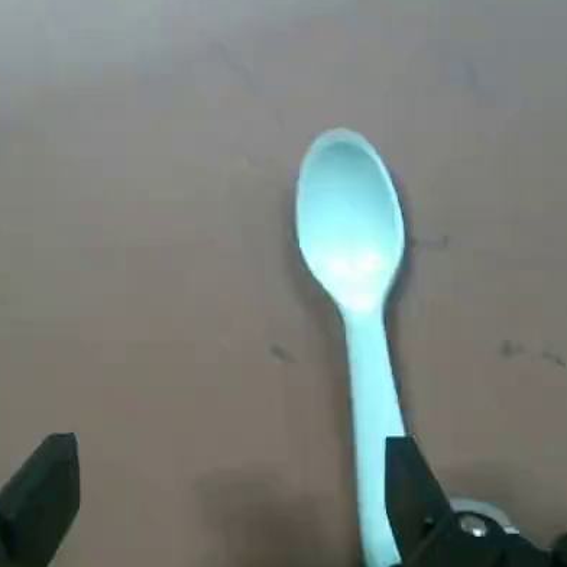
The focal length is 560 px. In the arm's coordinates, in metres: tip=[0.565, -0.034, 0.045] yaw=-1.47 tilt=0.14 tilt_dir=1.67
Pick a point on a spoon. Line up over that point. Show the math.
Spoon: pixel (349, 219)
Spot straight below the gripper: (258, 392)
Error right in the image ≈ 0.031 m
Error up in the image ≈ 0.061 m
Image right, in the arm's axes = (cos(yaw), sin(yaw)) = (cos(-1.47), sin(-1.47)) = (0.101, -0.995)
Image up, in the arm's axes = (-sin(yaw), cos(yaw)) = (0.995, 0.101)
Move = error right × image right + error up × image up = 0.031 × (0.101, -0.995) + 0.061 × (0.995, 0.101) = (0.064, -0.025) m
Target = tip + move = (0.565, -0.034) + (0.064, -0.025) = (0.629, -0.059) m
Length of the move = √(0.064² + (-0.025)²) = 0.069 m
Lined up before the move (within 0.02 m)? 0.069 ≥ 0.02, so no
